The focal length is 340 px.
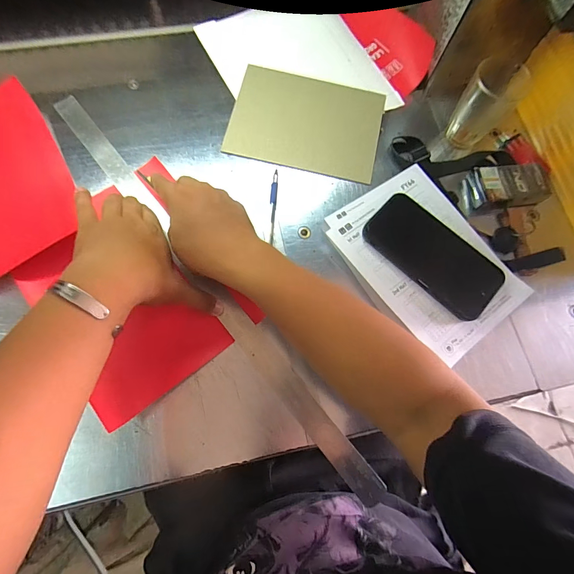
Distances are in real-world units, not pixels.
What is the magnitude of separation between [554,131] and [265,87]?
39.7 cm

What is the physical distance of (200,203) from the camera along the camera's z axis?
13.02 inches

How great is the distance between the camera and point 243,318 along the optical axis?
0.398 meters

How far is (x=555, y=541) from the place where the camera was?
16.9 cm

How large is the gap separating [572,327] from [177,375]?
0.470 meters

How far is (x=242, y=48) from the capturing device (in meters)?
0.487

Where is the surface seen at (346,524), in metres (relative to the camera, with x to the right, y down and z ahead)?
(0.052, 0.207, 0.294)

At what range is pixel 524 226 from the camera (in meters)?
0.432

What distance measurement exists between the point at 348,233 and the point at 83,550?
851 mm

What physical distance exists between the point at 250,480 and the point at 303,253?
0.309m

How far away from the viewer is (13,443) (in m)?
0.201

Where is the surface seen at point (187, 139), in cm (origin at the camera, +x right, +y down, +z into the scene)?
(-13.4, -19.9, 45.6)

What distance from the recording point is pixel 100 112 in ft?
1.502

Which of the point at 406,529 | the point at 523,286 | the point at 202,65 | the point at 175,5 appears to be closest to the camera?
the point at 406,529

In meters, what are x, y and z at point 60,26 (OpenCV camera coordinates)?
(-0.388, -0.447, 0.579)

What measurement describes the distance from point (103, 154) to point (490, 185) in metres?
0.503

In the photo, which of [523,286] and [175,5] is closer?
[523,286]

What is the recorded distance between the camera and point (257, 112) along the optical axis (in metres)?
0.474

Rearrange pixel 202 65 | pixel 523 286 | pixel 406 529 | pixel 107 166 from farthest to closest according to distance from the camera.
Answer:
pixel 202 65
pixel 107 166
pixel 523 286
pixel 406 529

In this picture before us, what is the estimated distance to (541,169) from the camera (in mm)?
471

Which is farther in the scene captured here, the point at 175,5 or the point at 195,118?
the point at 175,5

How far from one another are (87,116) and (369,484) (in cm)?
56.8
